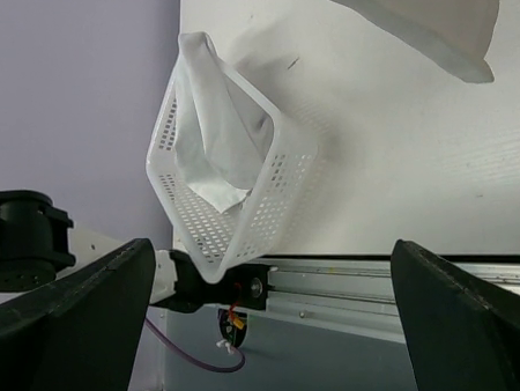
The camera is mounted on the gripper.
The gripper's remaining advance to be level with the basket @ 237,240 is 240 mm.
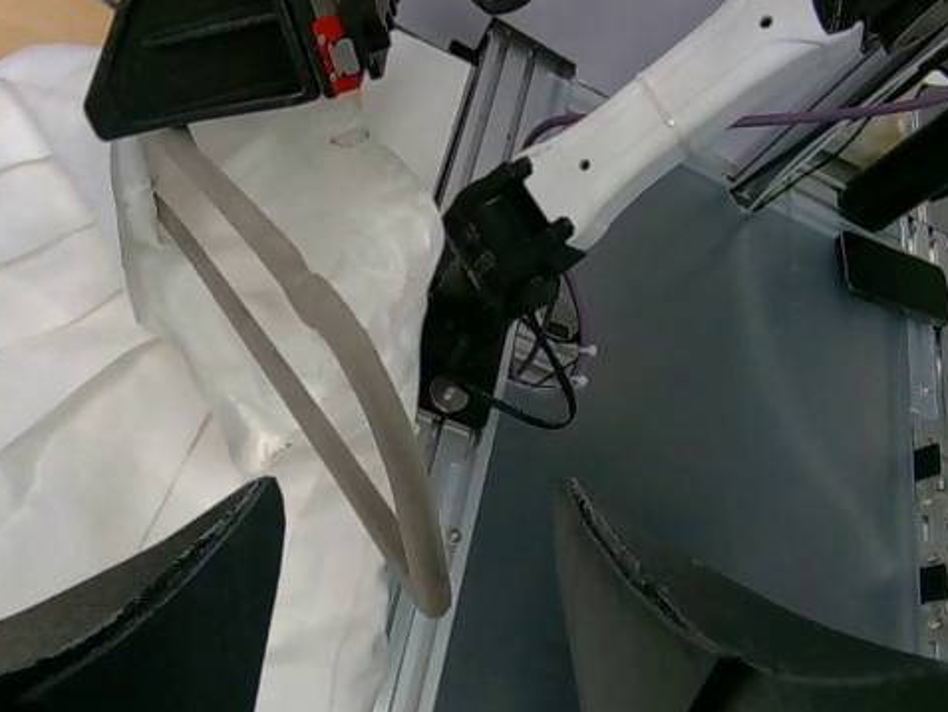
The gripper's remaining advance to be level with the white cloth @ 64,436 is 205 mm.
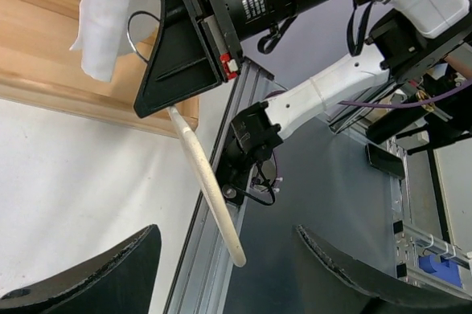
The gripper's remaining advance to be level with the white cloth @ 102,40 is 305 mm.
